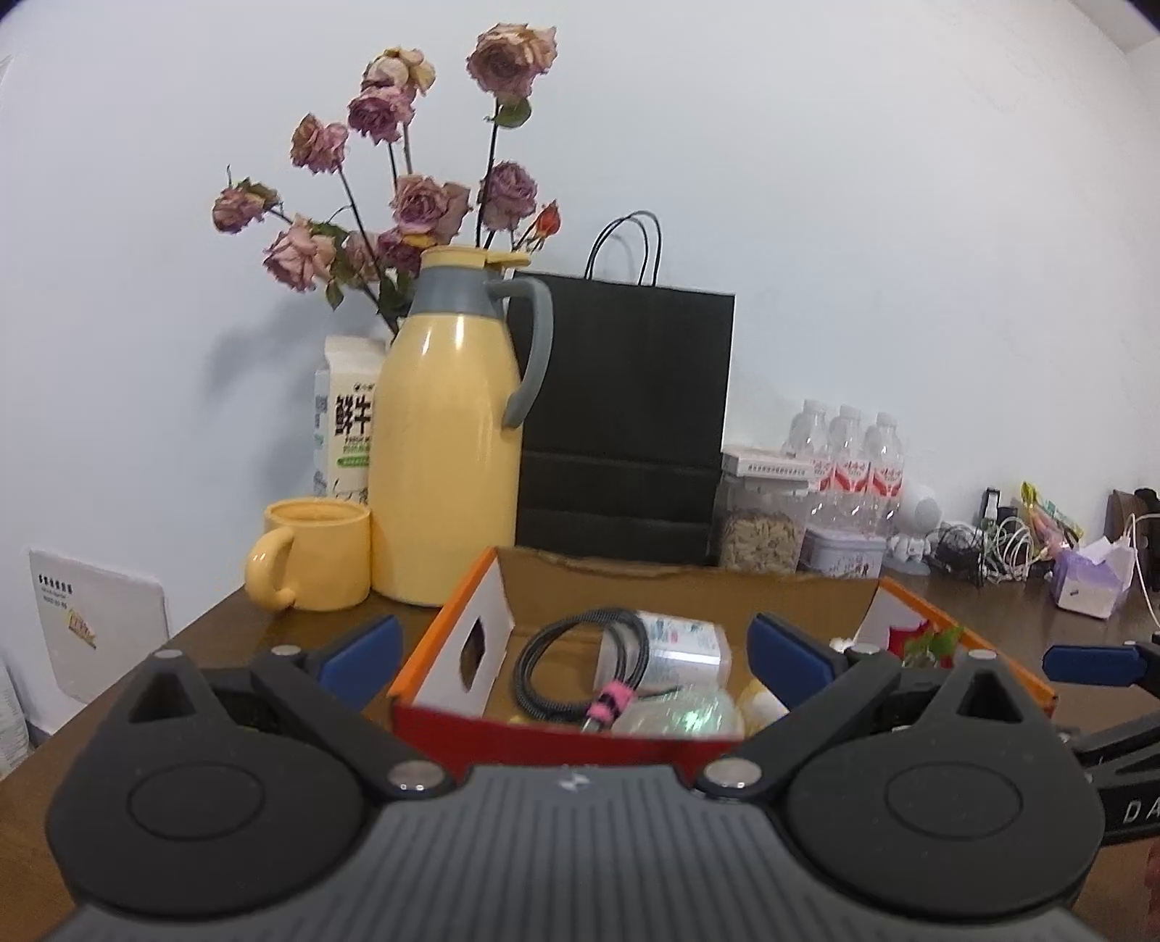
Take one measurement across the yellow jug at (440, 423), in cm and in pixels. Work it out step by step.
Actual size: about 13.2 cm
Opposite edges: (373, 411), (521, 438)
Size in pixels = sqrt((521 - 373)^2 + (438 - 411)^2) = 150 px
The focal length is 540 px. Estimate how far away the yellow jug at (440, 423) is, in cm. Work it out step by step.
Distance from the camera = focal length * actual size / size in pixels = 540 * 13.2 / 150 = 47.5 cm
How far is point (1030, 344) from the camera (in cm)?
71.6
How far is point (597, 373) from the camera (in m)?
0.588
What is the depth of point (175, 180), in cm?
59.6
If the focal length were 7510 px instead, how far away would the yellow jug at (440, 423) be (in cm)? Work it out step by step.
Distance from the camera = focal length * actual size / size in pixels = 7510 * 13.2 / 150 = 660.9 cm
